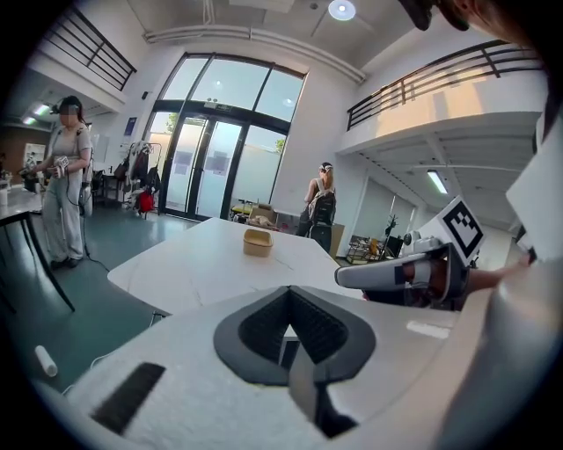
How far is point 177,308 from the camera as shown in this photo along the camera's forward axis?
171 millimetres

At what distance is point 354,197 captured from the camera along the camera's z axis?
3254 millimetres

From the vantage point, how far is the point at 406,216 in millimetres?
4086

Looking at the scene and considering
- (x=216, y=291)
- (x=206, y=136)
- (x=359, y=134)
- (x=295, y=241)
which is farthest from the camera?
(x=206, y=136)

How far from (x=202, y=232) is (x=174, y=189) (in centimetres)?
299.8

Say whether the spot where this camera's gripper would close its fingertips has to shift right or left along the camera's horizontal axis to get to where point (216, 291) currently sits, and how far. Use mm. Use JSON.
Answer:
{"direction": "left", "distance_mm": 155}

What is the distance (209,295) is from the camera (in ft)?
0.76

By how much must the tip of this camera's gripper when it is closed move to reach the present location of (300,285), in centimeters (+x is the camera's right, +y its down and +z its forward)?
(3.8, 12.5, 25.3)

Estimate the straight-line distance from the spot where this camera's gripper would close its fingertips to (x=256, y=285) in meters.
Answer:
0.24

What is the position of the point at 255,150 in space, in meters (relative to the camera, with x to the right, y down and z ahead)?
(-0.659, -1.658, 2.745)

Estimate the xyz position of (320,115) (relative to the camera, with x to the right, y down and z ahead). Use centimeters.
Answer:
(85.6, -259.0, 259.3)

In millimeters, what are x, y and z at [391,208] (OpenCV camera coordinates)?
(3699, -522, 3846)

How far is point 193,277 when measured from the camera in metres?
0.27

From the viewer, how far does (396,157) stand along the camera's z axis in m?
2.30

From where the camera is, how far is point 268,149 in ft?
9.19

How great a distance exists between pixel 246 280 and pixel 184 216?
3230 mm

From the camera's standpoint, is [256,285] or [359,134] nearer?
[256,285]

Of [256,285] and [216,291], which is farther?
[256,285]

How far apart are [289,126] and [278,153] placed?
0.72 meters

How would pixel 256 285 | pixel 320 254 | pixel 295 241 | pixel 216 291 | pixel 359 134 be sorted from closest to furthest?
pixel 216 291, pixel 256 285, pixel 320 254, pixel 295 241, pixel 359 134

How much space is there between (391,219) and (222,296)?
209.59 inches

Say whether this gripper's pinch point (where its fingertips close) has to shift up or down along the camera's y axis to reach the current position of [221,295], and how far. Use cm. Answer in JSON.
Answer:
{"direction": "down", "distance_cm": 9.9}

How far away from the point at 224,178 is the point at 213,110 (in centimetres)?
164.7

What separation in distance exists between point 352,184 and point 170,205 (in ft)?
14.74

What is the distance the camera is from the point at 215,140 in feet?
8.12

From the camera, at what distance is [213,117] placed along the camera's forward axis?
2.29 metres

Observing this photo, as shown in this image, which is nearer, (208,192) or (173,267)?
(173,267)
